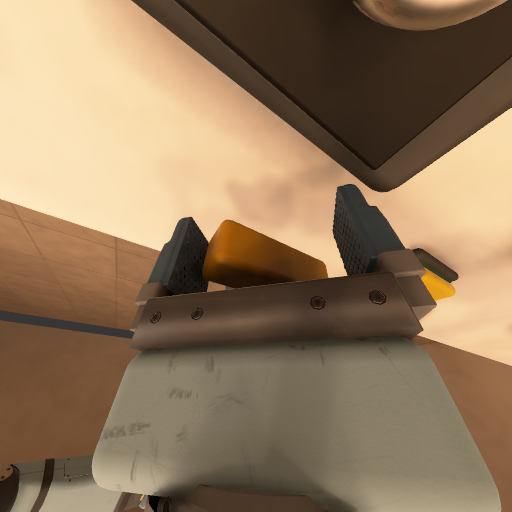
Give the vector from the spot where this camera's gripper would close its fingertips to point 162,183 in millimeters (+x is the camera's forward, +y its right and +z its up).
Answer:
(48, -95, 47)

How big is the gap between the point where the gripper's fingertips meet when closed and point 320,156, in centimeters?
7.8

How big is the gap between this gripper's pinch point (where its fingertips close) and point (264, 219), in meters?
0.08

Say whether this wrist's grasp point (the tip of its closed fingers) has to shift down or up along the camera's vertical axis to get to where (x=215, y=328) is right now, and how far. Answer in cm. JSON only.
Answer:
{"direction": "down", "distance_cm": 4.7}

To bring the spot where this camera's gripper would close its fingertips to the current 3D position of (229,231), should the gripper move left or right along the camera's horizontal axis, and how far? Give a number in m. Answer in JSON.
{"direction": "left", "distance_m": 0.022}

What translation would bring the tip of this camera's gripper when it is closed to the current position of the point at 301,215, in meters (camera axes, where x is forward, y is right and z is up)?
(0.072, 0.043, 0.022)

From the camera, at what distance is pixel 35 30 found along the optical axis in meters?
0.10

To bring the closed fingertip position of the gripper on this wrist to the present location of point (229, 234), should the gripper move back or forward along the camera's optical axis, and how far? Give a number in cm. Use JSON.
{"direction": "back", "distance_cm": 2.2}

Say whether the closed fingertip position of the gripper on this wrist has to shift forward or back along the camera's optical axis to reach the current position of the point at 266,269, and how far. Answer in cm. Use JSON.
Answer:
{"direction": "back", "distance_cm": 2.0}

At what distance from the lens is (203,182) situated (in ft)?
0.57

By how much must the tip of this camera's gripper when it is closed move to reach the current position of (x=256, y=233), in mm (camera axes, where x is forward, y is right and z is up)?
(-10, -6, -7)

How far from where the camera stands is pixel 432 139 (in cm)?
8.5

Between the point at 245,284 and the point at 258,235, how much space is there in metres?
0.03

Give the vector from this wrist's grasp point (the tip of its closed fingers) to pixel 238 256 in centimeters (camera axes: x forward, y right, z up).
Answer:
(-2.7, -1.6, -2.2)

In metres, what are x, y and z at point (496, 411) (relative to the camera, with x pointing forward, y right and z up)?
(2.876, 3.706, -2.396)

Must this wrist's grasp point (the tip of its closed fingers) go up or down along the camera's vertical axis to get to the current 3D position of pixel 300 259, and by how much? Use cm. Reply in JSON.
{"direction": "down", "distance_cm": 2.4}

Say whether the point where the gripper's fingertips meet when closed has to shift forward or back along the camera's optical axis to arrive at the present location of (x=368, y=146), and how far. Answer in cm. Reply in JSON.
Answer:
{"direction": "back", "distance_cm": 4.6}

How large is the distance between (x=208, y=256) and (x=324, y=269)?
0.09m

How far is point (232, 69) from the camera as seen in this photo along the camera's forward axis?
0.233 feet

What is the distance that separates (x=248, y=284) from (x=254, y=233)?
1.28 inches
